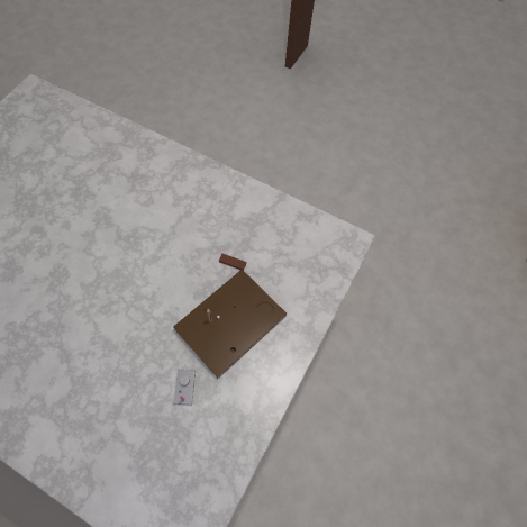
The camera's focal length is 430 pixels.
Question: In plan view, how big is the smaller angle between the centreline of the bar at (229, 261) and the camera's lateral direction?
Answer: 21 deg.

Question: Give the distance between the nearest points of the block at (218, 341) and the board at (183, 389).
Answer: 24 millimeters.

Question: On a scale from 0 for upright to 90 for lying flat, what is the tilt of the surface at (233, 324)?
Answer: 90 deg.

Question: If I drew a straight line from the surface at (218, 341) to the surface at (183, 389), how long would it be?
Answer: 123 millimeters.

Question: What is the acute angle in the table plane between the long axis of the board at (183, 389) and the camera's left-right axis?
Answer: 88 deg.

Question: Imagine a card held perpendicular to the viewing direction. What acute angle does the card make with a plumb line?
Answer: 64 deg.

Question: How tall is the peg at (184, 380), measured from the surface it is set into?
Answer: 11 millimeters.

